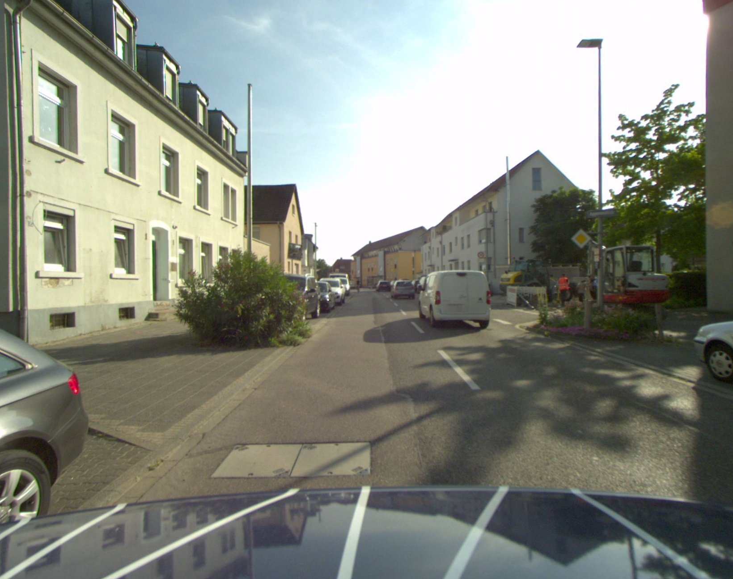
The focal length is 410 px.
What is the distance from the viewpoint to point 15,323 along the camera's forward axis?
8.59 m

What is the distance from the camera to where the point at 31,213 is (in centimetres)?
905

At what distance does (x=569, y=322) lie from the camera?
11545mm

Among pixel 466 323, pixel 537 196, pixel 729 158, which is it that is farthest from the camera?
pixel 537 196

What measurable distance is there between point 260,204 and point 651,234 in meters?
28.1

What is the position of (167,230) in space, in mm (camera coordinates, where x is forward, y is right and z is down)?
(14858, -7301, -2160)

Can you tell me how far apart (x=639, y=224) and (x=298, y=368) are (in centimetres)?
2000

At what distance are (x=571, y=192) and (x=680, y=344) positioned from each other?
106 feet

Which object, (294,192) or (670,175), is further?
(294,192)

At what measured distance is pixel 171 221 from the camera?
15192 millimetres

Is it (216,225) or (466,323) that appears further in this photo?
(216,225)

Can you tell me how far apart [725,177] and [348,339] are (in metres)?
16.0

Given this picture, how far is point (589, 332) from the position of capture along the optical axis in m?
10.0

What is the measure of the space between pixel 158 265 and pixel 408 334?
30.9 feet

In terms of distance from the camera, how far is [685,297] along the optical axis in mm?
20254

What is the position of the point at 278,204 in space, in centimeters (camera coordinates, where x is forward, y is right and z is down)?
(3463, -748, -718)

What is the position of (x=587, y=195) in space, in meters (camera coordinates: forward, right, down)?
(34.61, 18.82, -8.06)

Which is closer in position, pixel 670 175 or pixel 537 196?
pixel 670 175

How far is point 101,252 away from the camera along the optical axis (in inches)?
449

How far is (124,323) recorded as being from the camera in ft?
41.2

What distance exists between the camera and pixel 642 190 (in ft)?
65.1

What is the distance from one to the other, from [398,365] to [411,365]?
0.26 meters

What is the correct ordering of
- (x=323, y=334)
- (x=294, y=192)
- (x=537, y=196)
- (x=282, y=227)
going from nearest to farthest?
(x=323, y=334) < (x=282, y=227) < (x=294, y=192) < (x=537, y=196)
